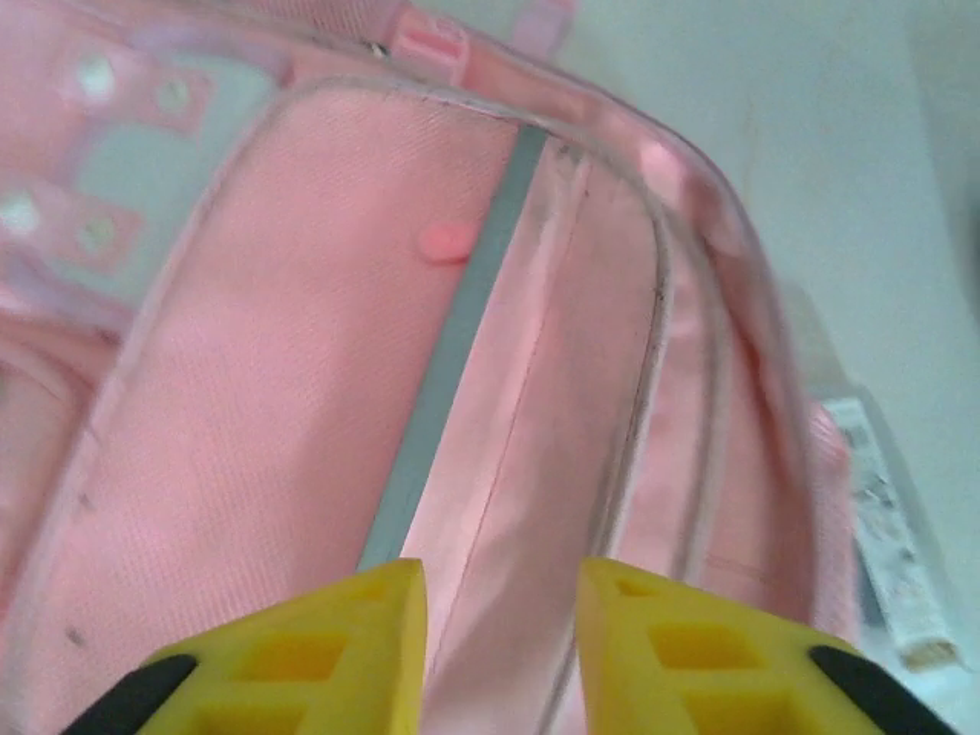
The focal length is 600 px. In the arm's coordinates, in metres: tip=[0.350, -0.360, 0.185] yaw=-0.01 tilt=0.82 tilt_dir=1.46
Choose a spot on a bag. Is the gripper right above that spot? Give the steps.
Bag: pixel (365, 291)
Going straight down, the gripper lands at: (469, 594)
Offset right in the picture ~ -0.036 m
Offset up in the picture ~ 0.095 m
Picture right, in the arm's axes = (cos(yaw), sin(yaw)) = (cos(-0.01), sin(-0.01)) = (1.000, -0.010)
Picture up, in the arm's axes = (-sin(yaw), cos(yaw)) = (0.010, 1.000)
Move = offset right * picture right + offset up * picture up = -0.036 * (1.000, -0.010) + 0.095 * (0.010, 1.000) = (-0.035, 0.095) m
New position = tip + move = (0.350, -0.360) + (-0.035, 0.095) = (0.315, -0.265) m
Length of the move = sqrt((-0.035)**2 + 0.095**2) = 0.101 m
Lined up (within 0.02 m)? 0.101 >= 0.02, so no
